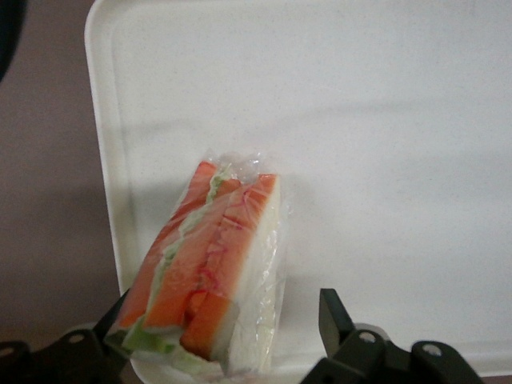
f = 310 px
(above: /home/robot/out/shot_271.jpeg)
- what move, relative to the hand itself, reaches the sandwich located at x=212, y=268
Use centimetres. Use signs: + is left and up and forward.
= [1, 3, -3]
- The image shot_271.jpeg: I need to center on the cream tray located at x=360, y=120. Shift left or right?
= right
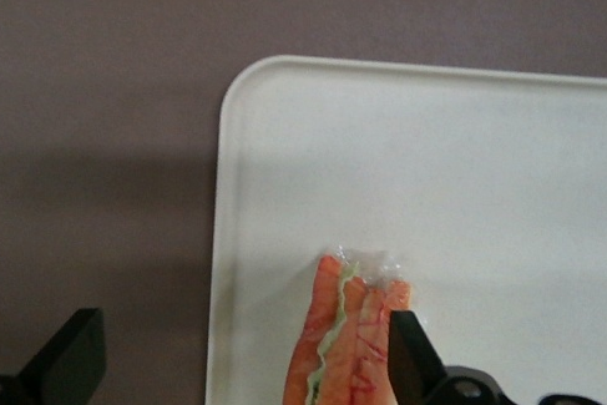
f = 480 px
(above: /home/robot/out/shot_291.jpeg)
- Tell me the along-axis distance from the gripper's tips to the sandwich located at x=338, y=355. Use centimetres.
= 4
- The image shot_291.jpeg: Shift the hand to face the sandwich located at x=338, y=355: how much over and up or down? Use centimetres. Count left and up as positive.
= [-3, -4]
